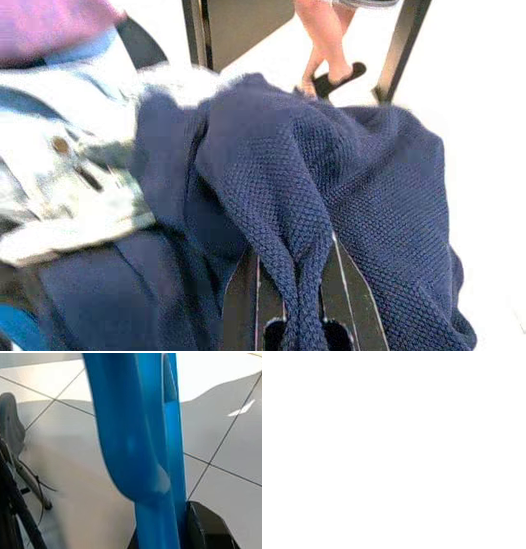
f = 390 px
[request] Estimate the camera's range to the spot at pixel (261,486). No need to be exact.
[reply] Around 101 cm
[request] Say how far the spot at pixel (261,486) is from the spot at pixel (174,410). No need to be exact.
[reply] Around 96 cm
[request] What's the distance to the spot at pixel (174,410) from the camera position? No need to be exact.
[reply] Around 11 cm
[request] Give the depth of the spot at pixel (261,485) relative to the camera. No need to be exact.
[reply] Around 101 cm
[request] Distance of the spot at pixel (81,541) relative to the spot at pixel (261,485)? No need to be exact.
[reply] Around 49 cm
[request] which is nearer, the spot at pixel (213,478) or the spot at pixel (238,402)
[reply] The spot at pixel (213,478)
